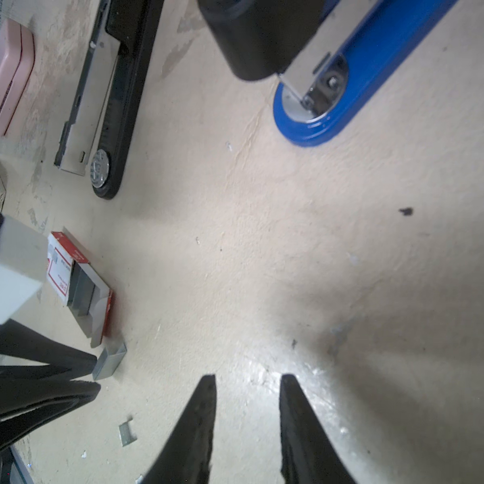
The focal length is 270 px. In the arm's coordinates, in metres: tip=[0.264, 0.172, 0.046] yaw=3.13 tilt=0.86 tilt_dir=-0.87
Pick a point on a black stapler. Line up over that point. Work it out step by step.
Black stapler: at (104, 96)
Where the gripper would land: (289, 369)
Error right in the image ≈ -0.130 m
Error up in the image ≈ 0.160 m
Image right, in the arm's axes = (cos(yaw), sin(yaw)) = (cos(3.13), sin(3.13)) = (-1.000, 0.012)
Image up, in the arm's axes = (-sin(yaw), cos(yaw)) = (-0.012, -1.000)
Move = error right × image right + error up × image up = -0.130 × (-1.000, 0.012) + 0.160 × (-0.012, -1.000) = (0.128, -0.162) m
Goal = tip + move = (0.264, 0.172) + (0.128, -0.162) = (0.392, 0.010) m
Length of the move = √(0.128² + (-0.162)²) = 0.206 m
Lined up already (within 0.02 m)? 0.206 ≥ 0.02, so no
